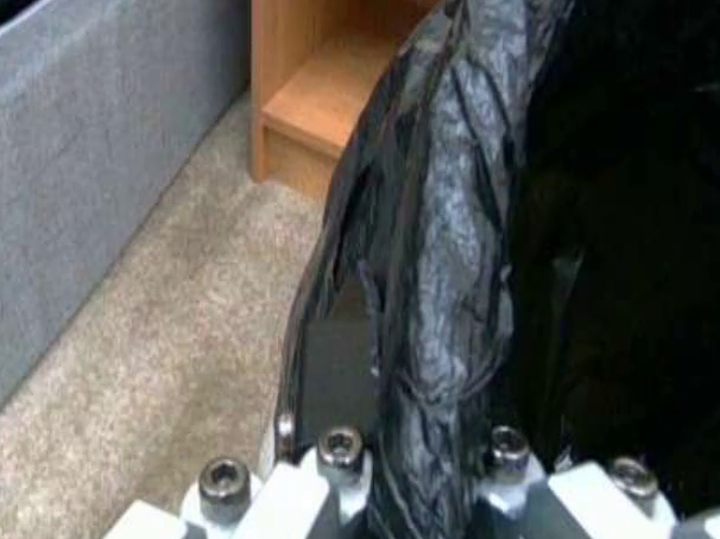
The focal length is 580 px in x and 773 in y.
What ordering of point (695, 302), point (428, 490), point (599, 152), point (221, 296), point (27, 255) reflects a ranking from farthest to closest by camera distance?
point (221, 296)
point (27, 255)
point (695, 302)
point (599, 152)
point (428, 490)

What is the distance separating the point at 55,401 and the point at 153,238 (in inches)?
6.46

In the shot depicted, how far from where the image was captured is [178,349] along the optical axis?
0.496m

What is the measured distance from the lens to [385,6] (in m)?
0.774

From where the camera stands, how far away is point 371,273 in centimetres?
12.5

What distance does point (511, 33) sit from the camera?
0.369 feet

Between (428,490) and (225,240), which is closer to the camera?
(428,490)

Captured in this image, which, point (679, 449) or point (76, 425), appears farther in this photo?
point (76, 425)

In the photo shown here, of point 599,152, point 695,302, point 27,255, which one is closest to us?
point 599,152

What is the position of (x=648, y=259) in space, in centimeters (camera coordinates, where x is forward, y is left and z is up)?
(22.5, -10.8, 0.3)

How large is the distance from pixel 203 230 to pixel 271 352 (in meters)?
0.139

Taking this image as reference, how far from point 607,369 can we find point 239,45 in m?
0.558

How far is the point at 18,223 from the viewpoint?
40.5cm

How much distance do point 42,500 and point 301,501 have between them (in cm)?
39.8

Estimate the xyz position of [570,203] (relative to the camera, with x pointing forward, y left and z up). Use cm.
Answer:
(21.1, -7.5, 1.7)

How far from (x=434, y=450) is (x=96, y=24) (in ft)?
1.450

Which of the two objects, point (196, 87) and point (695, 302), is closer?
point (695, 302)

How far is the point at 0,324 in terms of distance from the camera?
409mm

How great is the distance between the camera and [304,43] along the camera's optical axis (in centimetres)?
64.0

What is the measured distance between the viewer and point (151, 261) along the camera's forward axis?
21.66 inches

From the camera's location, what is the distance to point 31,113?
395mm

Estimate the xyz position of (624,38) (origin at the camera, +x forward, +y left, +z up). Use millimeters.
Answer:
(177, -78, 51)

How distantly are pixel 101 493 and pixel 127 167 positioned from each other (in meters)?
0.221
